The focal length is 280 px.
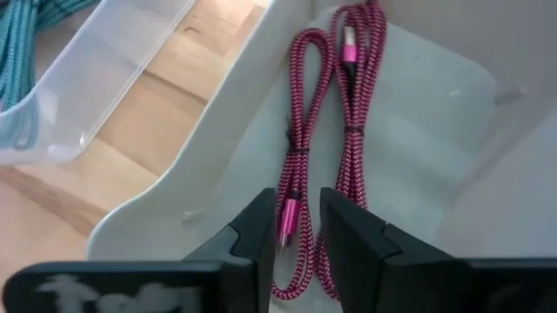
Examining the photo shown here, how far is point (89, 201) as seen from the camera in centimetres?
17.9

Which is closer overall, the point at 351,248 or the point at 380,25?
the point at 351,248

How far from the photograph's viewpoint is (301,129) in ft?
0.538

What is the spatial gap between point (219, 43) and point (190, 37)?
2.1cm

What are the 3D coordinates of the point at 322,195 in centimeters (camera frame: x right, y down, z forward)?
(1.7, 1.5, 10.6)

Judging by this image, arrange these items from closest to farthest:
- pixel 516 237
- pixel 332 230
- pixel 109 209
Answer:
pixel 332 230 → pixel 516 237 → pixel 109 209

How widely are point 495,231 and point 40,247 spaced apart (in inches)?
10.60

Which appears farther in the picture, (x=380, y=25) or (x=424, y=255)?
(x=380, y=25)

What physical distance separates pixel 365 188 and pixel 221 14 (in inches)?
5.82

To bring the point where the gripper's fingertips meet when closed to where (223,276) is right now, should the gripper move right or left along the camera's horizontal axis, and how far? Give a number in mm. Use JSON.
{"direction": "left", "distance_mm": 17}

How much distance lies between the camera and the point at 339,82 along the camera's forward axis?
166 millimetres

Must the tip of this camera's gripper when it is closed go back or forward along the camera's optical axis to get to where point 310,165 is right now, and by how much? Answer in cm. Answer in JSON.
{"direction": "forward", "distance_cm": 6.5}

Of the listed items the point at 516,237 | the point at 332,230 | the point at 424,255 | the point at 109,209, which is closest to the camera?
the point at 424,255

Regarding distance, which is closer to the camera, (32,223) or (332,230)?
(332,230)

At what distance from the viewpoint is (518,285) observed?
3.5 cm

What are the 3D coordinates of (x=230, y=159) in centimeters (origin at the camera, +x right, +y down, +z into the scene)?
(-2.9, 0.3, 17.4)

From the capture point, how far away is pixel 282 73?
17.9 cm

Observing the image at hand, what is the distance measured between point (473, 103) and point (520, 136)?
30mm

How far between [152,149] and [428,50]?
0.182 meters

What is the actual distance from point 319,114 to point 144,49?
0.123 m

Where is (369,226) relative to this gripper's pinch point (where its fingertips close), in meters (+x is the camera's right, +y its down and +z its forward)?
(0.014, 0.000, -0.034)

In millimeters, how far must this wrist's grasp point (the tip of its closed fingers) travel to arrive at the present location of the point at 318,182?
64

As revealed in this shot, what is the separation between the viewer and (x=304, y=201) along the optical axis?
157 millimetres

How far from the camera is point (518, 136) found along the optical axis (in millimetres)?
158

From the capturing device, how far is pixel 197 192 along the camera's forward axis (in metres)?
0.158

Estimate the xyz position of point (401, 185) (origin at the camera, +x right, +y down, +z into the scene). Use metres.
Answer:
(0.073, 0.018, 0.166)

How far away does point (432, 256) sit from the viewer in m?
0.060
